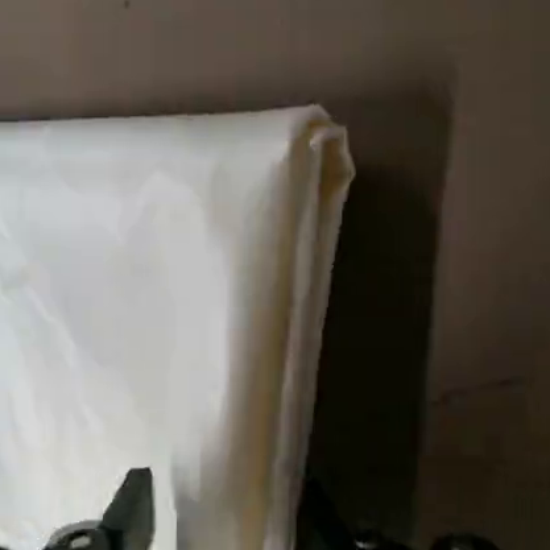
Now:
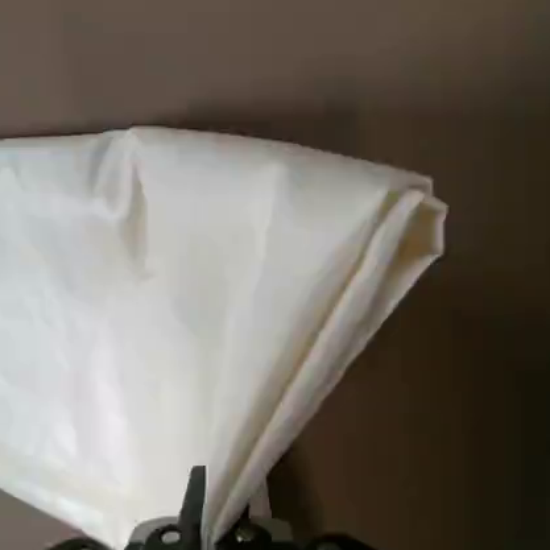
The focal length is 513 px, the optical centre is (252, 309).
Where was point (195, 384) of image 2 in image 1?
[33, 342]
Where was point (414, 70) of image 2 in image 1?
out of view
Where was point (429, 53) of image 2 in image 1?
out of view
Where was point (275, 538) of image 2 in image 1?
on the gripper
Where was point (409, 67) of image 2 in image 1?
out of view
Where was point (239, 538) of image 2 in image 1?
on the gripper
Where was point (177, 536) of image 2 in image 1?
on the gripper
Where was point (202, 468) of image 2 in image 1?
on the gripper
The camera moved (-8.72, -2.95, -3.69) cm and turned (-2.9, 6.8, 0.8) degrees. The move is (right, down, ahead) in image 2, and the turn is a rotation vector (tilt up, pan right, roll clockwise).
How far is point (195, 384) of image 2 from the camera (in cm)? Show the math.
Same point in image 1: (33, 342)
Lens distortion: small
Without the rotation = (33, 342) rotated by (2.9, -6.8, -0.8) degrees = (-42, 321)
Disparity in x = -42 - 195 = -237 px
Pixels from centre = -42 - 252 = -294 px
Depth = (focal length * move right - pixels from centre * move ahead) / disparity = (513 * (-8.72) - (-294) * (-3.69)) / (-237) = (-4473.36 - 1084.86) / (-237) = -5558.22 / (-237) = 23.5 cm
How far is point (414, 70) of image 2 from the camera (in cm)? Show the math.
Same point in image 1: out of view, so can't triangulate
Estimated depth: about 16.3 cm
